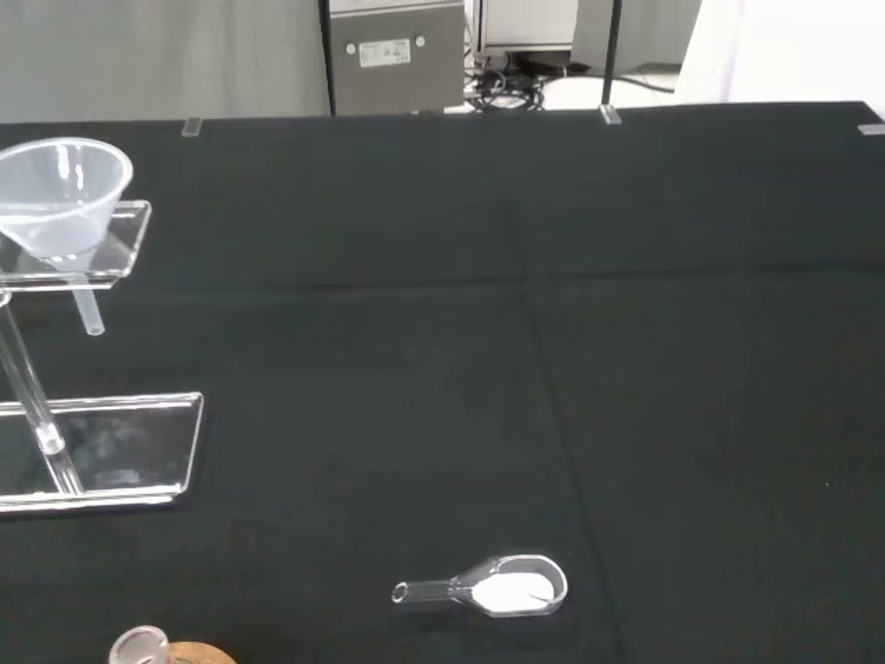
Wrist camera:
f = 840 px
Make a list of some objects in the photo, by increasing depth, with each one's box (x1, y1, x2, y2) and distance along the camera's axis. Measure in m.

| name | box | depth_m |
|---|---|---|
| clear plastic funnel | [0, 137, 133, 335] | 0.502 |
| clear glass tube | [391, 580, 456, 603] | 0.530 |
| clear plastic scoop | [391, 555, 568, 617] | 0.533 |
| clear glass tube | [0, 293, 83, 495] | 0.549 |
| clear acrylic stand | [0, 201, 203, 513] | 0.612 |
| grey metal box | [0, 0, 329, 123] | 1.309 |
| grey metal box | [329, 0, 465, 115] | 1.761 |

